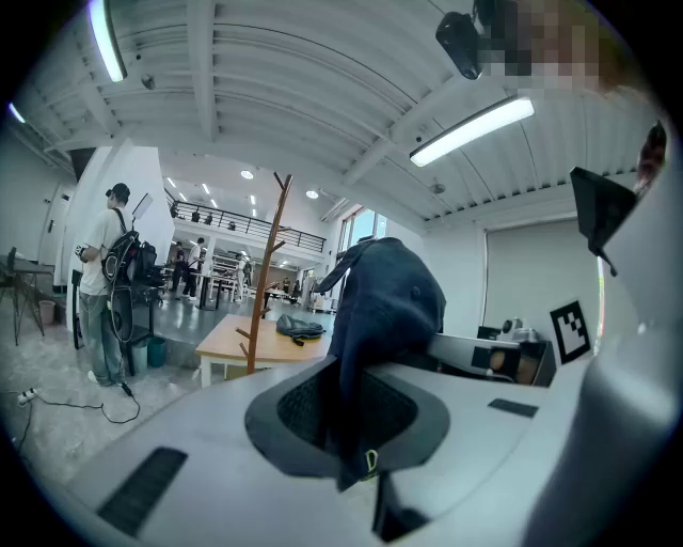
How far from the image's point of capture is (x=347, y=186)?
2233 millimetres

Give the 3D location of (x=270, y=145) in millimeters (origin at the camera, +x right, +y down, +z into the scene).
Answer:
(-928, -1676, 1669)

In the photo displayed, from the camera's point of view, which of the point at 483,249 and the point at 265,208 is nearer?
the point at 483,249

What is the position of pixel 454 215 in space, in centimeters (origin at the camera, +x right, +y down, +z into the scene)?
(207.8, -109.6, 253.8)

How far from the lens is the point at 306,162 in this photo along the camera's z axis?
6.306 ft

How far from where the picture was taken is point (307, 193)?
6.392m

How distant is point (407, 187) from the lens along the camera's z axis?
2.212 metres

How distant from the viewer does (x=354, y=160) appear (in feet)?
6.176

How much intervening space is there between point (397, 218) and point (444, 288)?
5.170 ft

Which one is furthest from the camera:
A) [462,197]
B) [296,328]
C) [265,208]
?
[265,208]

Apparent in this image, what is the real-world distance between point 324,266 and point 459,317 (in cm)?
595.0

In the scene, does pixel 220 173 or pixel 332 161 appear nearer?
pixel 332 161

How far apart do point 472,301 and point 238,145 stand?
4102 mm

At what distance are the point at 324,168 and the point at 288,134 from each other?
2.213 feet

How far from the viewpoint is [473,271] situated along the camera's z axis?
2.257 m

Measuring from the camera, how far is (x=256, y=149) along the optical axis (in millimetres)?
1623

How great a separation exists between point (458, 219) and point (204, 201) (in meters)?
9.140

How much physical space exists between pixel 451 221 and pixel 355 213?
168.73 inches

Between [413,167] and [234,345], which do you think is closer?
[234,345]

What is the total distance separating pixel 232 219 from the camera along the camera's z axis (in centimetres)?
632.1

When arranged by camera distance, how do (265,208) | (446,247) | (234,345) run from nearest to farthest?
(234,345), (446,247), (265,208)

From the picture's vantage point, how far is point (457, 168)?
61.84 inches

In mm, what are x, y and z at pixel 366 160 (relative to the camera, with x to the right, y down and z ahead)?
(289, -1334, 1653)
